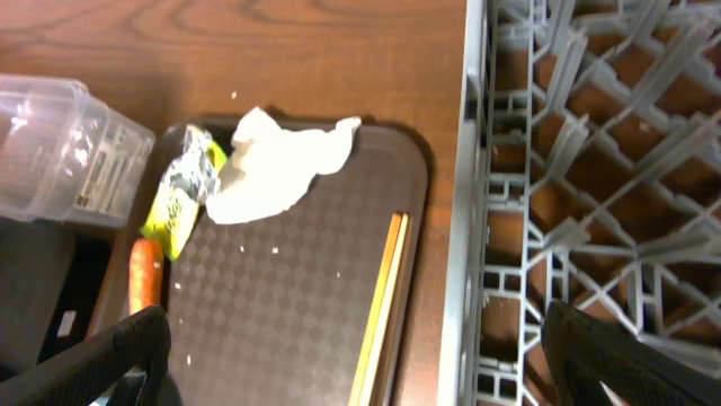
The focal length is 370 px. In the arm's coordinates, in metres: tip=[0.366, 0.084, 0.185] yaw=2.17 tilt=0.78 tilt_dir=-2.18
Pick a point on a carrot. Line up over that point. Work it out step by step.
Carrot: pixel (147, 254)
Spot straight below the gripper: (444, 319)
Gap right in the picture ≈ -0.269 m
Gap up in the picture ≈ 0.054 m
Picture right, in the arm's axes = (cos(yaw), sin(yaw)) = (cos(2.17), sin(2.17)) = (-0.564, 0.826)
Picture up, in the arm's axes = (-sin(yaw), cos(yaw)) = (-0.826, -0.564)
Move = gap right × picture right + gap up × picture up = -0.269 × (-0.564, 0.826) + 0.054 × (-0.826, -0.564) = (0.107, -0.253) m
Goal = tip + move = (0.366, 0.084) + (0.107, -0.253) = (0.473, -0.169) m
Distance to move = √(0.107² + (-0.253)²) = 0.275 m
Lined up already (within 0.02 m)? 0.275 ≥ 0.02, so no
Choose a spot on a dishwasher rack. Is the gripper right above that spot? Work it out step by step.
Dishwasher rack: pixel (649, 137)
Spot straight below the gripper: (444, 319)
Gap right in the picture ≈ 0.146 m
Gap up in the picture ≈ 0.120 m
Picture right, in the arm's axes = (cos(yaw), sin(yaw)) = (cos(2.17), sin(2.17)) = (-0.564, 0.826)
Picture up, in the arm's axes = (-sin(yaw), cos(yaw)) = (-0.826, -0.564)
Move = gap right × picture right + gap up × picture up = 0.146 × (-0.564, 0.826) + 0.120 × (-0.826, -0.564) = (-0.181, 0.053) m
Goal = tip + move = (0.366, 0.084) + (-0.181, 0.053) = (0.185, 0.137) m
Distance to move = √((-0.181)² + 0.053²) = 0.189 m
Lined up (within 0.02 m)? 0.189 ≥ 0.02, so no
